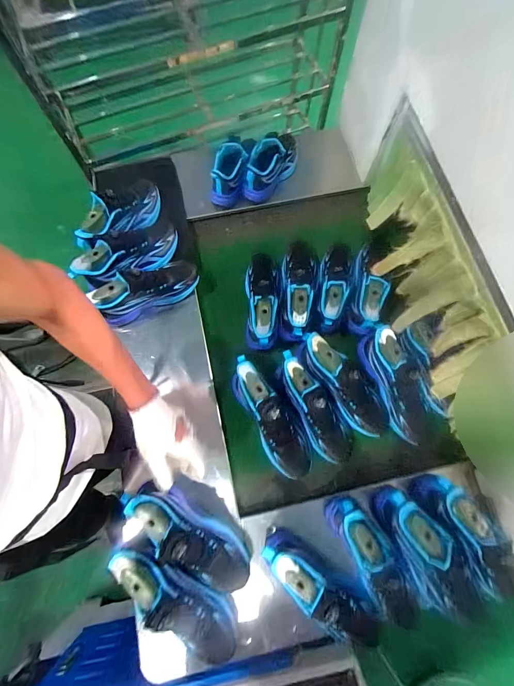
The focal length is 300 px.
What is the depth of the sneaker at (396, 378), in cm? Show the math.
Edges: (372, 329), (423, 439)
Real size parallel to the image plane ≈ 27.6 cm
Apparent size = √((423 - 372)² + (439 - 329)²) = 121 px
Distance = focal length · real size / apparent size = 300 · 27.6 / 121 = 68.4 cm
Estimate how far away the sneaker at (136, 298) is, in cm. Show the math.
Edges: (97, 309), (195, 266)
Real size parallel to the image plane ≈ 26.1 cm
Apparent size = √((195 - 97)² + (309 - 266)²) = 107 px
Distance = focal length · real size / apparent size = 300 · 26.1 / 107 = 73.2 cm
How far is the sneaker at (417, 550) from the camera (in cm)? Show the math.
Edges: (386, 485), (456, 616)
Real size parallel to the image plane ≈ 28.6 cm
Apparent size = √((456 - 386)² + (616 - 485)²) = 149 px
Distance = focal length · real size / apparent size = 300 · 28.6 / 149 = 57.6 cm
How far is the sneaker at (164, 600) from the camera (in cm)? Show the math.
Edges: (107, 566), (237, 643)
Real size parallel to the image plane ≈ 26.6 cm
Apparent size = √((237 - 107)² + (643 - 566)²) = 151 px
Distance = focal length · real size / apparent size = 300 · 26.6 / 151 = 52.8 cm
